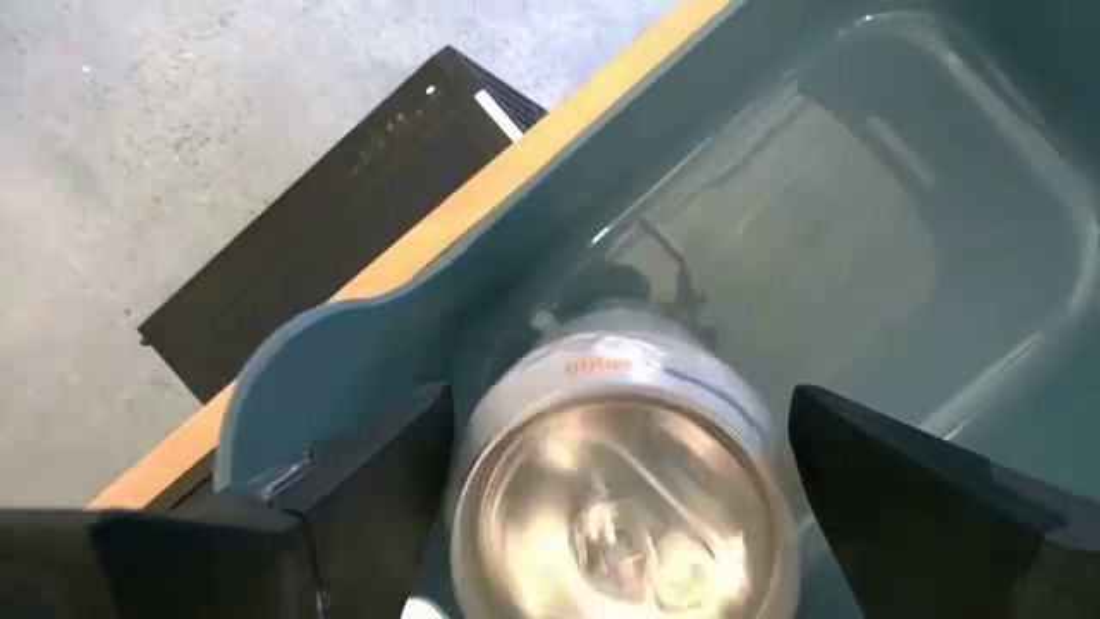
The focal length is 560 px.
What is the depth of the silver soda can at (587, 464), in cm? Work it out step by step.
Real size ~ 5.3 cm
Opposite edges: (456, 464), (774, 464)
Size in the image = 774 - 456 = 318 px
Distance = focal length * real size / size in the image = 560 * 5.3 / 318 = 9.3 cm
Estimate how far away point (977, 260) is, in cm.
20.8
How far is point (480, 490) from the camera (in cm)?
9.4
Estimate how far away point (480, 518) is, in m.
0.095
